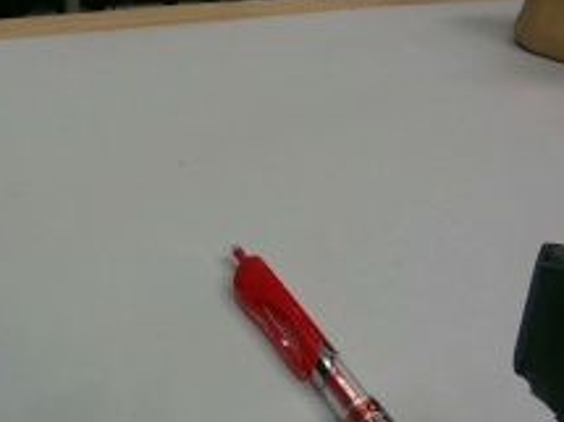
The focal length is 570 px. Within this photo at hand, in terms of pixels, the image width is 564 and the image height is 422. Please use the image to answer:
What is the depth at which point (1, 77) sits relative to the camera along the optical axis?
0.323 m

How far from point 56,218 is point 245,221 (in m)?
0.080

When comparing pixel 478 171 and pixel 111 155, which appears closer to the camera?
pixel 111 155

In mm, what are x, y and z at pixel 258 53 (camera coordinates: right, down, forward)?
(-17, -105, 391)

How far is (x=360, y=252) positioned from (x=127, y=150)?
0.406 feet

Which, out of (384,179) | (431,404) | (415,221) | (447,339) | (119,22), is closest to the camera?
(431,404)

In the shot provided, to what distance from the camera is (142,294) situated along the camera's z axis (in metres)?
0.203

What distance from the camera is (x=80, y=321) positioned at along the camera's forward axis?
18.8 centimetres

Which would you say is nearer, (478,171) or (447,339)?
(447,339)

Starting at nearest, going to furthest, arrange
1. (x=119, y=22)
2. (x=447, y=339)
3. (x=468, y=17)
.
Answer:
(x=447, y=339) < (x=119, y=22) < (x=468, y=17)

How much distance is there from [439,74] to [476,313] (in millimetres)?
217

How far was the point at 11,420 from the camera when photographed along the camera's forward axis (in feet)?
0.508

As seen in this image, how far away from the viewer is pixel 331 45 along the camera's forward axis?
41.6cm

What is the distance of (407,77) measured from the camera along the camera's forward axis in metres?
0.385

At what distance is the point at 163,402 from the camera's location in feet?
0.554

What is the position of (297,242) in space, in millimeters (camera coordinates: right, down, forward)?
(5, 13, 239)

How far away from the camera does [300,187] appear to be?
271 mm

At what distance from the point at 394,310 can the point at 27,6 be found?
1.703 m

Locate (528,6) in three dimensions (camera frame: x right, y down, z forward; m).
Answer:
(0.169, -0.143, 0.439)

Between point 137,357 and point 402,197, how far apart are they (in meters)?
0.149

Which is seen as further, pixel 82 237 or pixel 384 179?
pixel 384 179

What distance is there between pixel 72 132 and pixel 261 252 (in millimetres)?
127

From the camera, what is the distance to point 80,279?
0.204m
